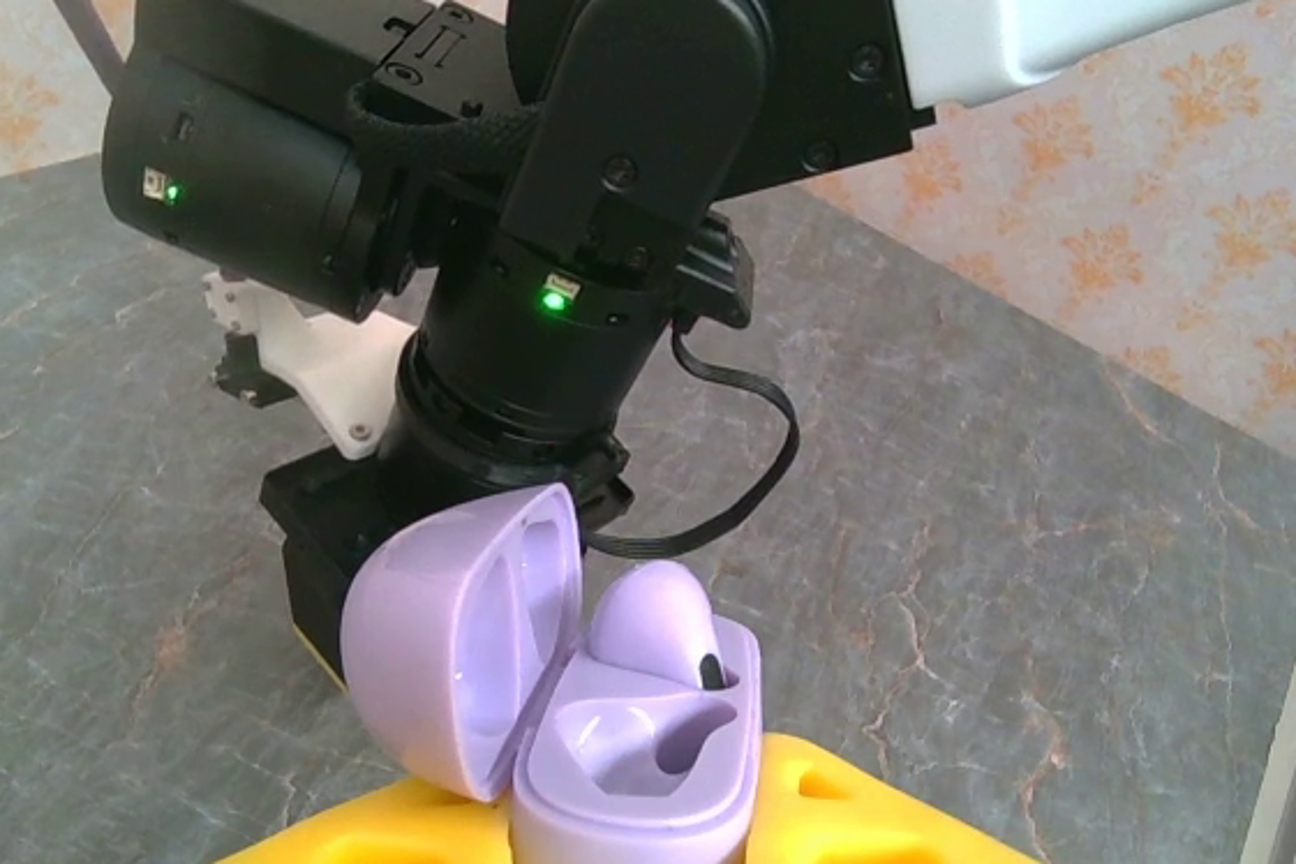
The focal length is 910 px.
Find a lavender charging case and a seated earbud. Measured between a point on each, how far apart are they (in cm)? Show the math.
Lavender charging case: pixel (624, 768), depth ≈ 8.1 cm
Seated earbud: pixel (652, 624), depth ≈ 9.0 cm
Difference in the image plane ≈ 1.1 cm
Depth difference = 9.0 - 8.1 = 0.9 cm
Total distance = sqrt(difference in the image plane^2 + depth difference^2) = sqrt(1.1^2 + 0.9^2) = 1.4 cm
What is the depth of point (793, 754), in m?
0.081
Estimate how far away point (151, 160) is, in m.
0.189
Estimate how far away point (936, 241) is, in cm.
72.1
